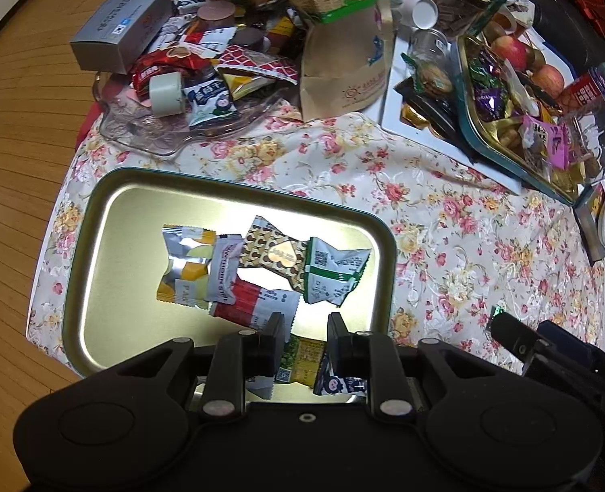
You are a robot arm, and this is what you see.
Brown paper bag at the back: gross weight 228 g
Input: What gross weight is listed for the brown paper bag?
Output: 228 g
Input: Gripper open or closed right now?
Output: Open
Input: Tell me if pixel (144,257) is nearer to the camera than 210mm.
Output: no
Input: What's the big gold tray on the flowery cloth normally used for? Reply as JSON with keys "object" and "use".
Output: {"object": "tray", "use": "holding, carrying or serving items"}
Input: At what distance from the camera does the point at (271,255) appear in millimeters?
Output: 275mm
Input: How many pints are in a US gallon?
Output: There are 8 pints in a US gallon.
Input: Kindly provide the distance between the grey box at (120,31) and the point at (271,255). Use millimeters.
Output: 302mm
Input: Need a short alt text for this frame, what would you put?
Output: Robot gripper over a tray of snack packets
